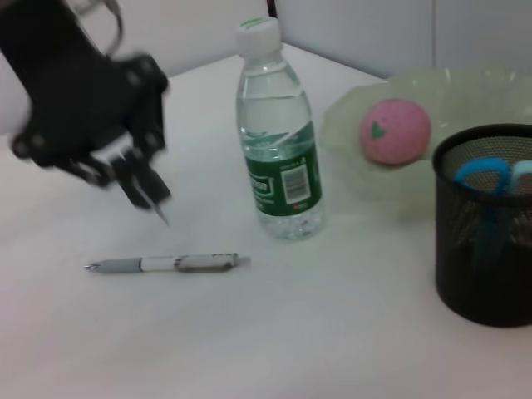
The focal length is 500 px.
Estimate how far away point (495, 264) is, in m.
0.299
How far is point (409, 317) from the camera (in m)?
0.346
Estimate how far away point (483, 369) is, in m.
0.303
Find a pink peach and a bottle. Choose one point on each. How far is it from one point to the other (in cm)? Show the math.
Pink peach: at (395, 131), depth ≈ 47.3 cm
Bottle: at (278, 138), depth ≈ 37.8 cm
Difference in the image plane ≈ 11.2 cm
Depth difference = 47.3 - 37.8 = 9.5 cm
Distance = √(difference in the image plane² + depth difference²) = √(11.2² + 9.5²) = 14.7 cm
